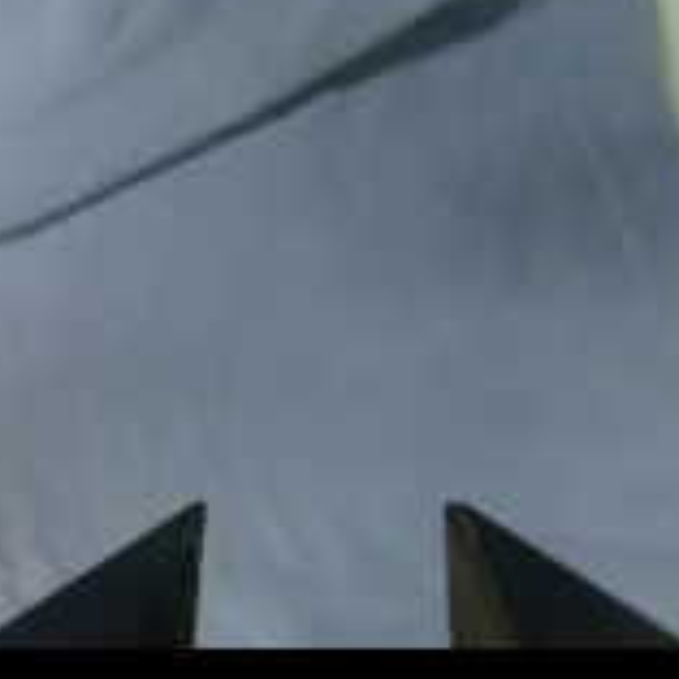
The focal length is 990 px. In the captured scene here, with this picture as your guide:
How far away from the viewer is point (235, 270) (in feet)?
0.960

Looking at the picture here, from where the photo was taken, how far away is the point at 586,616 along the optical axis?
0.465 ft

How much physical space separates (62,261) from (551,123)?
0.188 meters

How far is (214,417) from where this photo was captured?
12.56 inches

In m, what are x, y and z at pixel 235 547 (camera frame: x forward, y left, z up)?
(0.333, 0.035, -0.070)

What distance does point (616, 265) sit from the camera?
0.222 meters

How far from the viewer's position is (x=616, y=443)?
23.6 centimetres

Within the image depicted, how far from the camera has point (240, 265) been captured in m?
0.291

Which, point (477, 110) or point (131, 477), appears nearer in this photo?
point (477, 110)

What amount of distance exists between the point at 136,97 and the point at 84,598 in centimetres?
18.8

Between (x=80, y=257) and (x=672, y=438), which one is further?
(x=80, y=257)

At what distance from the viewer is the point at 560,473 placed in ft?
0.812

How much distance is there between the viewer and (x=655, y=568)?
239 mm

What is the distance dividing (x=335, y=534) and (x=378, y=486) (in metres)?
0.027

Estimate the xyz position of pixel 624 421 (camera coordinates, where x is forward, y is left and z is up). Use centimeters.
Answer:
(23.3, -6.7, -1.9)

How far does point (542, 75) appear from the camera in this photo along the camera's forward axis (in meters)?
0.218

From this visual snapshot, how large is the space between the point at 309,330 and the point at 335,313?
1.2 cm

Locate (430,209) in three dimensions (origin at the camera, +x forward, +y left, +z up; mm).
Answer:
(246, -22, 32)

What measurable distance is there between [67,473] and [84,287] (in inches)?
3.31

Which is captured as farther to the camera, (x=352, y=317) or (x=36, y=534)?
(x=36, y=534)

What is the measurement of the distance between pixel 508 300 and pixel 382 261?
0.120ft
